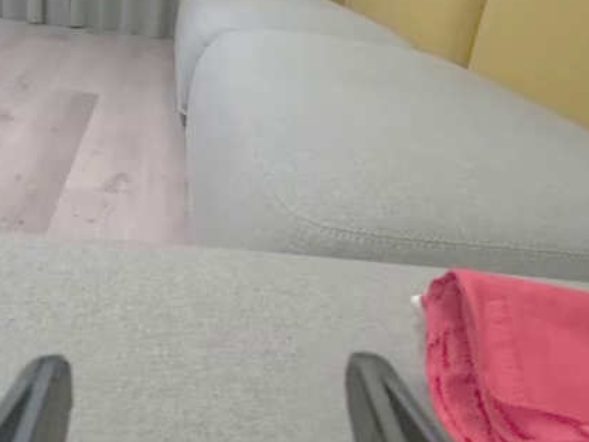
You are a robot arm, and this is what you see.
Operator: distance camera pixel (51, 135)
1. 85.0 cm
2. 385.0 cm
3. 819.5 cm
4. 180.9 cm
Robot: 4. 180.9 cm
Operator: distance camera pixel (324, 401)
1. 27.4 cm
2. 14.3 cm
Robot: 1. 27.4 cm
Operator: distance camera pixel (545, 55)
1. 137.7 cm
2. 276.4 cm
3. 554.7 cm
Robot: 1. 137.7 cm
Operator: distance camera pixel (436, 126)
1. 84.9 cm
2. 163.0 cm
3. 312.7 cm
Robot: 1. 84.9 cm
Operator: distance camera pixel (119, 80)
1. 254.2 cm
2. 113.8 cm
3. 170.1 cm
Robot: 1. 254.2 cm
Operator: distance camera pixel (251, 242)
1. 105.0 cm
2. 166.0 cm
3. 66.4 cm
4. 42.0 cm
Robot: 3. 66.4 cm
Operator: In this picture, how far from the camera is pixel (224, 383)?
1. 27.6 cm
2. 16.7 cm
Robot: 1. 27.6 cm
